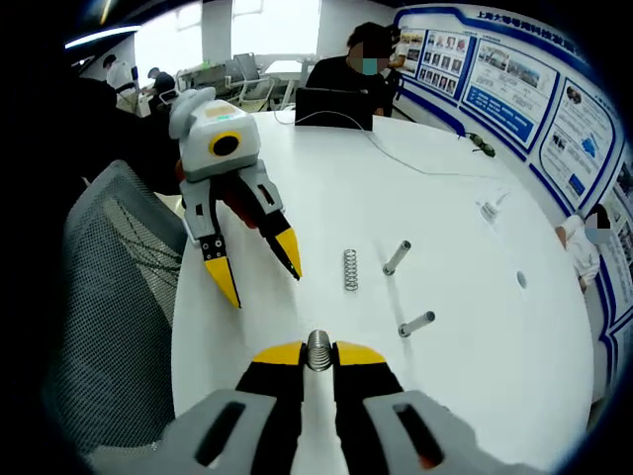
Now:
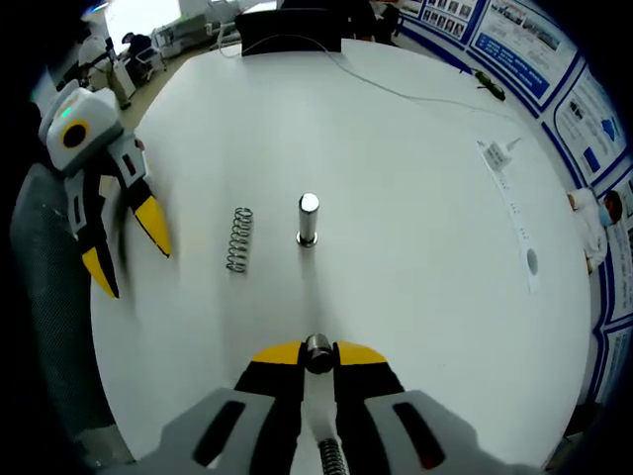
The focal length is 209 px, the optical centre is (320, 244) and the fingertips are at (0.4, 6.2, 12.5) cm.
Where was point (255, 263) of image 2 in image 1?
[361, 285]
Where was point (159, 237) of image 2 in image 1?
[292, 262]
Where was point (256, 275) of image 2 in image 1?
[362, 294]
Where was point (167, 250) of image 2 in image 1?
[299, 273]
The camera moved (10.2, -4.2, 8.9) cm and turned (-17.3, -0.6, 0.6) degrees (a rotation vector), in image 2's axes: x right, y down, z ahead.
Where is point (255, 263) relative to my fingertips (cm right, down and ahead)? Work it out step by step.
Match in image 1: (361, 285)
Lens distortion: small
Without the rotation = (361, 285) rotated by (17.3, 0.6, -0.6) degrees = (363, 221)
Disparity in x = 363 - 255 = 108 px
Pixels from centre = 363 - 320 = 43 px
Depth = (focal length * move right - pixels from centre * move ahead) / disparity = (209 * 10.2 - 43 * 8.9) / 108 = (2131.8 - 382.7) / 108 = 1749.1 / 108 = 16.2 cm
Right of the camera: about -5.2 cm
Down from the camera: about 1.5 cm
Offset = (right, down, depth) - fingertips = (-5.2, 1.5, 16.2) - (0.4, 6.2, 12.5) = (-5.6, -4.7, 3.7) cm
Between the fingers? no
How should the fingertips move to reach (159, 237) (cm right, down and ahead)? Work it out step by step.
Match in image 1: (292, 262)
Lens distortion: too large to triangulate
Depth by eye: about 13.5 cm
Right of the camera: about -13.2 cm
Down from the camera: about -0.6 cm
Offset = (right, down, depth) - fingertips = (-13.2, -0.6, 13.5) - (0.4, 6.2, 12.5) = (-13.6, -6.8, 1.0) cm
Between the fingers? no
